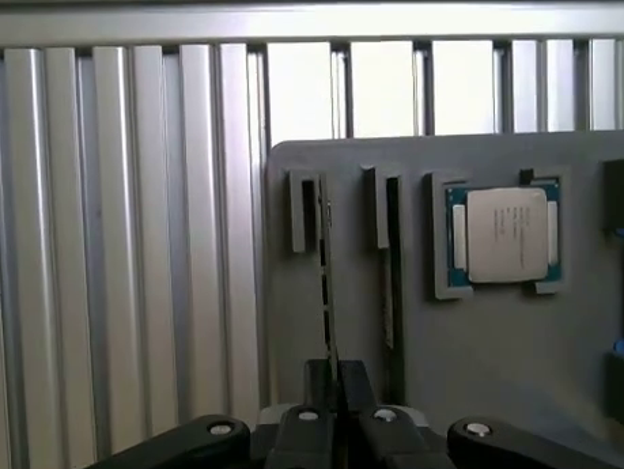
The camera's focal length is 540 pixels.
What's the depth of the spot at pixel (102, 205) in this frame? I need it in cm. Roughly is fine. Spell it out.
twenty-five centimetres
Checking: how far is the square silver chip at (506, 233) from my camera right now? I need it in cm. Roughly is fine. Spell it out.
twenty-four centimetres
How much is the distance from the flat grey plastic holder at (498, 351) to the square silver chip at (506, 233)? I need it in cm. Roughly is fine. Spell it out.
six centimetres
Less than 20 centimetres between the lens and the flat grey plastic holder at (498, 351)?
no
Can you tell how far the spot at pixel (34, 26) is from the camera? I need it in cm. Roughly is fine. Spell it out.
twenty-four centimetres
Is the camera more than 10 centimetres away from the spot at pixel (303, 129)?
yes
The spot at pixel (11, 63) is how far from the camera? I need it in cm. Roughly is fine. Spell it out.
twenty-four centimetres
